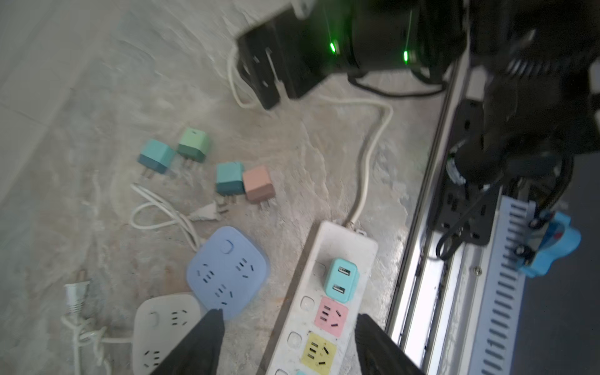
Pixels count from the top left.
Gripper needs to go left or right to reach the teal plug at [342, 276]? Right.
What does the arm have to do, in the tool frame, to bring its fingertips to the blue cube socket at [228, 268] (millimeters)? Left: 81 millimeters, down: 120 millimeters, forward: 156 millimeters.
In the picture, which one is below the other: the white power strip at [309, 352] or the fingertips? The white power strip at [309, 352].
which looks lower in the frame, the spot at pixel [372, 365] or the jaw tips The spot at pixel [372, 365].
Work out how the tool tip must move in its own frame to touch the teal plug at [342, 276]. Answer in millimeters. Right: 58 millimeters, down: 81 millimeters, forward: 103 millimeters.
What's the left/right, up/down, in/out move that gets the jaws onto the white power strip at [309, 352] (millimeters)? Right: 26 millimeters, down: 177 millimeters, forward: 86 millimeters.
